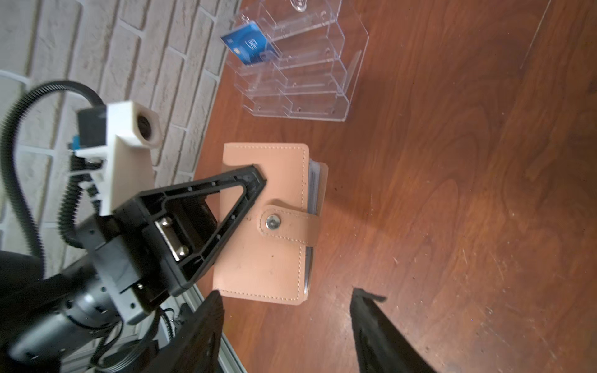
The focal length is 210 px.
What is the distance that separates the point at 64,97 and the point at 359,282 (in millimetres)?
582

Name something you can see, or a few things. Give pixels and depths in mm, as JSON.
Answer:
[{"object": "snap strap", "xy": [288, 223], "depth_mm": 149}, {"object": "card holder", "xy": [265, 252], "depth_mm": 153}]

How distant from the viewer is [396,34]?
0.23 metres

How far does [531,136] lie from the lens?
156mm

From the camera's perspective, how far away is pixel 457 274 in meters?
0.17

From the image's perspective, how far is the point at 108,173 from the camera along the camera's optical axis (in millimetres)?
153

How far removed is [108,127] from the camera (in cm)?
15.9

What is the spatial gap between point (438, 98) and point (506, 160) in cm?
7.5

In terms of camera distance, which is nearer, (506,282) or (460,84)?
(506,282)

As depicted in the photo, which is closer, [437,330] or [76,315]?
[76,315]

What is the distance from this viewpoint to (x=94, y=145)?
15.9 cm

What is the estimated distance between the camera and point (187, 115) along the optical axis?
553mm

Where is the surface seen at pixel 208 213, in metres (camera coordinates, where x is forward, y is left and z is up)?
(0.168, 0.064, -0.023)

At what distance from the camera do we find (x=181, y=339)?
64mm

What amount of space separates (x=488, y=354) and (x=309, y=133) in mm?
262

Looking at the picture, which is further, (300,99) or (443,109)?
(300,99)

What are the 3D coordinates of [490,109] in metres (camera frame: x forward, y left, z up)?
(0.173, -0.168, 0.056)

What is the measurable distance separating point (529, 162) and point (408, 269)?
119 millimetres
